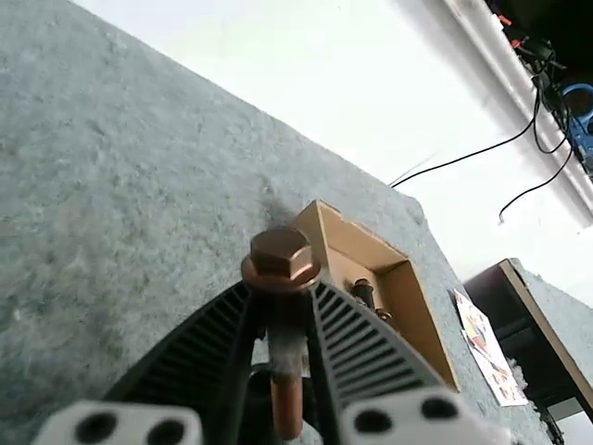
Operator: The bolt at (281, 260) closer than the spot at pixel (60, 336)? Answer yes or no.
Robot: Yes
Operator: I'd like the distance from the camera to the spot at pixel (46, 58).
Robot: Approximately 0.298 m
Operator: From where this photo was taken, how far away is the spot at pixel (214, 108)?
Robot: Approximately 0.437 m
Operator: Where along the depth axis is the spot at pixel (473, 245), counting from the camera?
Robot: Approximately 1.009 m
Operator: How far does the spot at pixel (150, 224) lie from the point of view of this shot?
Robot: Approximately 0.272 m
